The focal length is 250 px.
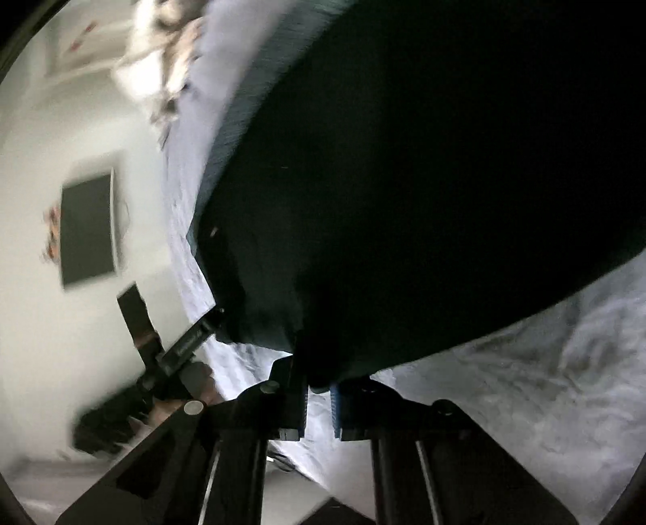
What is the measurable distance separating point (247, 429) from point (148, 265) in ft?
4.877

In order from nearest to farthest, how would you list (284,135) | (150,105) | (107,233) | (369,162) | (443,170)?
1. (443,170)
2. (369,162)
3. (284,135)
4. (150,105)
5. (107,233)

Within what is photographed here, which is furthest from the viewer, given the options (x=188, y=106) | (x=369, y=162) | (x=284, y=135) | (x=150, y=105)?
(x=150, y=105)

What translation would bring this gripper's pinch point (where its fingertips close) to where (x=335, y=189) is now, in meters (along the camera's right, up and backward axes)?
(0.009, 0.083, -0.001)

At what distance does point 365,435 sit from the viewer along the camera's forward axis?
0.225 ft

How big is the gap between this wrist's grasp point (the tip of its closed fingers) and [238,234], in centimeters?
13.9

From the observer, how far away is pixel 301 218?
15.5cm

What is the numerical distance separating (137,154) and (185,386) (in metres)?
1.749

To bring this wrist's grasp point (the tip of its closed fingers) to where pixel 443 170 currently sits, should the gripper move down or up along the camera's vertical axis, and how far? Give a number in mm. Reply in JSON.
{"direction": "up", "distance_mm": 79}

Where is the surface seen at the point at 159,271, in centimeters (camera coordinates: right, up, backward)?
(-91.2, 2.1, -123.6)

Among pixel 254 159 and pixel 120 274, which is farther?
pixel 120 274

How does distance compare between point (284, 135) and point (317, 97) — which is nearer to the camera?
point (317, 97)

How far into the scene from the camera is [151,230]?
124.0 cm

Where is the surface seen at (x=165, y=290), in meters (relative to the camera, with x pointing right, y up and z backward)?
(-0.867, -0.090, -1.237)

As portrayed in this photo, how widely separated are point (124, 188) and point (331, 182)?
5.490 feet

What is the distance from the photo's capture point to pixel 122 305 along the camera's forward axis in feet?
0.647

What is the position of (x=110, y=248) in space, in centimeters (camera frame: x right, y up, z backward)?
(-116.1, 15.0, -103.3)

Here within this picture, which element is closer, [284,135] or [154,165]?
[284,135]

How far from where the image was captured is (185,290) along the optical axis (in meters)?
0.635

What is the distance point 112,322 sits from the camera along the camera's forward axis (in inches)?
39.24

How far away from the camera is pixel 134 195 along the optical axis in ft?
3.908

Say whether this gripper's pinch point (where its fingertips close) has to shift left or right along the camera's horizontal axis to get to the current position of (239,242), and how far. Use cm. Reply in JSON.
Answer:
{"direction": "left", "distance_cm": 7.2}

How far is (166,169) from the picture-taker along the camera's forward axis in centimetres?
67.1

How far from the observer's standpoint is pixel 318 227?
146mm

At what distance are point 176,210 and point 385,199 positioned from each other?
0.604 m

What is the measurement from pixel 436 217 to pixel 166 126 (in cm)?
82.8

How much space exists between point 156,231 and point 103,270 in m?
0.417
